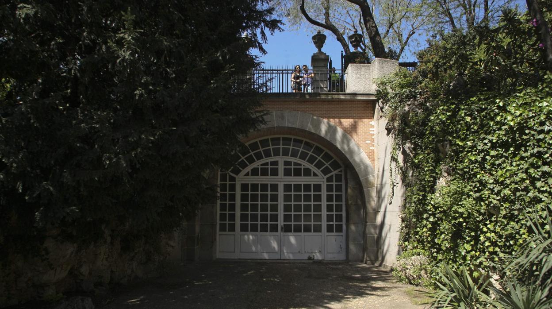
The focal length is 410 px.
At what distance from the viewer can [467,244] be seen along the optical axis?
591 cm

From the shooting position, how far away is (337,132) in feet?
34.9

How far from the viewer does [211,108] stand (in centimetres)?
595

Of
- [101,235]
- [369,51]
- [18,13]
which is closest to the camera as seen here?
[18,13]

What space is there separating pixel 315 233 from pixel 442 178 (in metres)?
5.02

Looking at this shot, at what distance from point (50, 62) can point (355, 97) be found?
723 centimetres

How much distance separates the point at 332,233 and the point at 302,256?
1.02 metres

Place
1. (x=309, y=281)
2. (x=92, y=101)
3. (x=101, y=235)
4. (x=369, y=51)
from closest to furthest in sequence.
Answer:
(x=92, y=101), (x=101, y=235), (x=309, y=281), (x=369, y=51)

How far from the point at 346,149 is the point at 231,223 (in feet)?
12.3

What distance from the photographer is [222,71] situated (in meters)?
6.01

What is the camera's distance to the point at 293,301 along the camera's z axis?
21.2 ft

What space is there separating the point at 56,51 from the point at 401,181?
6.67 metres

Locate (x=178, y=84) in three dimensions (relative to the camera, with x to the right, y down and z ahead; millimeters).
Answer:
(-1396, -997, 5879)

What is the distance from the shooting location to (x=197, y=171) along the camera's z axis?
5859mm

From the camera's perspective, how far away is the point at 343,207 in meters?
11.3

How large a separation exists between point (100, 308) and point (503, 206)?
5.85 metres

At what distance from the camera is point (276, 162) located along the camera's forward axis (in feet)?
37.8

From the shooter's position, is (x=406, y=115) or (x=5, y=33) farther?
(x=406, y=115)

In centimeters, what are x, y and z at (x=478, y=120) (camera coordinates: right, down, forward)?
(290, -49, 589)

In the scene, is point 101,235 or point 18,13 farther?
point 101,235

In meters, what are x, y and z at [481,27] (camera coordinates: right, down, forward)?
(3.35, -2.07, 6.71)

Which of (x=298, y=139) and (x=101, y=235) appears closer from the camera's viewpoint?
(x=101, y=235)

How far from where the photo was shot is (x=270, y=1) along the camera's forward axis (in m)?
7.85
